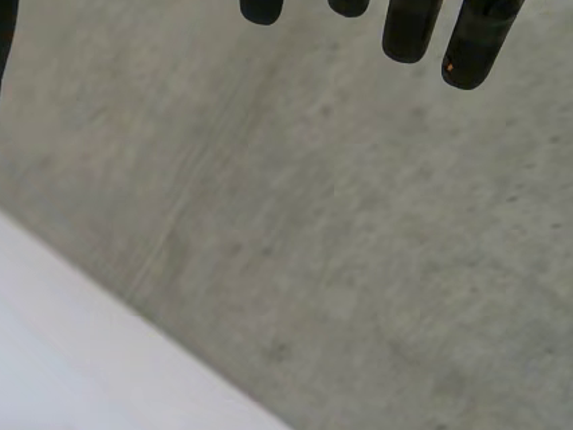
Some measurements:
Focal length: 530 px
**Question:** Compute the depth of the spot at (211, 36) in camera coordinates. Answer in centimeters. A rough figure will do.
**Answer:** 67 cm

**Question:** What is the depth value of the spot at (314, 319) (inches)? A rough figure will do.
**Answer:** 26 in

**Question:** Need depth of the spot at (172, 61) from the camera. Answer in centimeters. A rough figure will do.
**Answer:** 68 cm

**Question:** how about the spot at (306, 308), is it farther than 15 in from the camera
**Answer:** yep

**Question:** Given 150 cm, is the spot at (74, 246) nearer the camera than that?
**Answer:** yep

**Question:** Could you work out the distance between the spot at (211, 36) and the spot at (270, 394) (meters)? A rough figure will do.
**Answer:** 0.46 m

